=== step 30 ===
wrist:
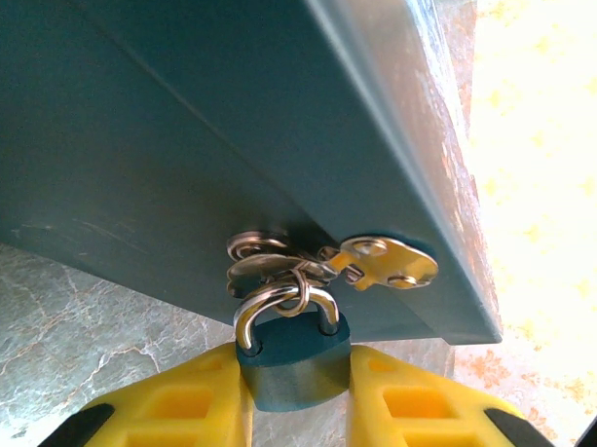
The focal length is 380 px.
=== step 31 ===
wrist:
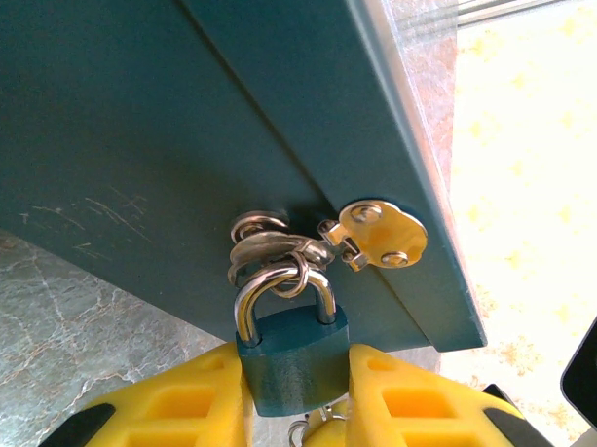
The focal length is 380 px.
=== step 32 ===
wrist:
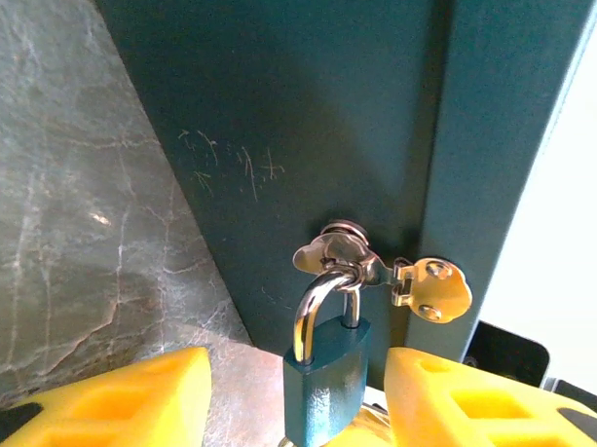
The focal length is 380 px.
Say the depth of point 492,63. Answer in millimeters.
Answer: 48 mm
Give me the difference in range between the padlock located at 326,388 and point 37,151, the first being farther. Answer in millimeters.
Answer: 27 mm
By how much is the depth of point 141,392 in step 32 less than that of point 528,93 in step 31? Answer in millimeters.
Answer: 534 mm
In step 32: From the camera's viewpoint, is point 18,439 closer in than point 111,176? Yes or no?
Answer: Yes
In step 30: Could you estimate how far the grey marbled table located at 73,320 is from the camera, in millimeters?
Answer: 113 mm
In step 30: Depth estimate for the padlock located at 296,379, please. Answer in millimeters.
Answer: 77 mm
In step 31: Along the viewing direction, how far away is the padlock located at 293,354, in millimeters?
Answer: 77 mm
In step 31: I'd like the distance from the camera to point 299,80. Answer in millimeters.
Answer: 48 mm
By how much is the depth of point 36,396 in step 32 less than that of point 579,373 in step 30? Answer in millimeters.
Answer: 464 mm
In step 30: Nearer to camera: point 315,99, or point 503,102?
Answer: Point 315,99
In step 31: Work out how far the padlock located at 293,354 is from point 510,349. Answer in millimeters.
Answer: 616 mm
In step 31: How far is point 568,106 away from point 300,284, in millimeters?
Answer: 670 mm
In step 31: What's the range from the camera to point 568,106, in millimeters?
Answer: 574 mm
